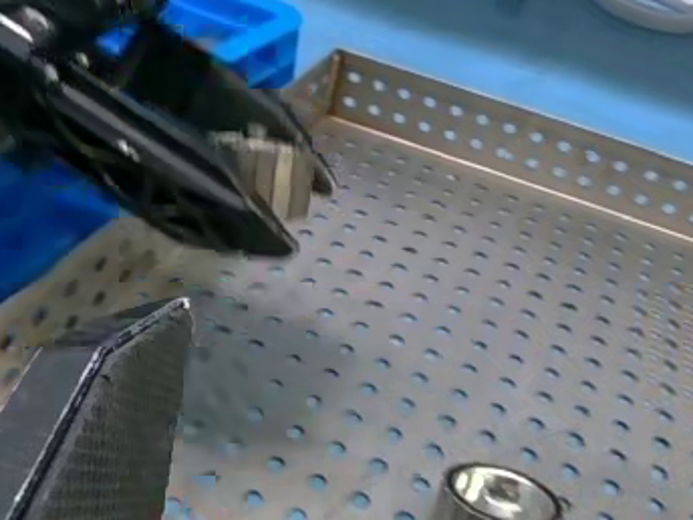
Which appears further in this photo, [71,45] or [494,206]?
[494,206]

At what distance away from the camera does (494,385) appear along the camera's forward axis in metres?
0.29

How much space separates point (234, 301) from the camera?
0.31 metres

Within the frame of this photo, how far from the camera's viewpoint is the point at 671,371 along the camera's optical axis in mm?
310

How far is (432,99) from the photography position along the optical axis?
424 mm

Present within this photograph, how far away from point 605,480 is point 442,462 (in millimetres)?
56

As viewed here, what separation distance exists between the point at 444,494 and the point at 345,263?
13.4 centimetres

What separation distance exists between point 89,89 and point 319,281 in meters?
0.14

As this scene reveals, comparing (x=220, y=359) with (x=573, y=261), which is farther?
(x=573, y=261)

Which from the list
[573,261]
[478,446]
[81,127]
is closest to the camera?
[81,127]

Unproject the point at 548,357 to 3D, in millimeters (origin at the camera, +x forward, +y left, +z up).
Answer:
(306, -78, -38)

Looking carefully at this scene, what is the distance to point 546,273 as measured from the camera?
35.0 centimetres

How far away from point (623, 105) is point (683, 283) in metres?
0.19

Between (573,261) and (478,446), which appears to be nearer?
(478,446)

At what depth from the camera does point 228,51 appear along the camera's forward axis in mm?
354

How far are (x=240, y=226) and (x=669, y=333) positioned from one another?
0.20 meters

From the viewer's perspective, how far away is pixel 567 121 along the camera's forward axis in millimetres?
405

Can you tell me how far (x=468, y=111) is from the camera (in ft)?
1.38

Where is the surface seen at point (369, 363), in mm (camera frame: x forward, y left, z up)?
(292, -8, -38)

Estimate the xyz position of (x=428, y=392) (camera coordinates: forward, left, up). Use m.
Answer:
(0.285, -0.029, -0.047)

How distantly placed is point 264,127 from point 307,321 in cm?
8.8

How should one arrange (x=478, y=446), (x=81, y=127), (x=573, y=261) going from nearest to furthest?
(x=81, y=127) < (x=478, y=446) < (x=573, y=261)

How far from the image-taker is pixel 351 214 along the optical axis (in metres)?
0.37
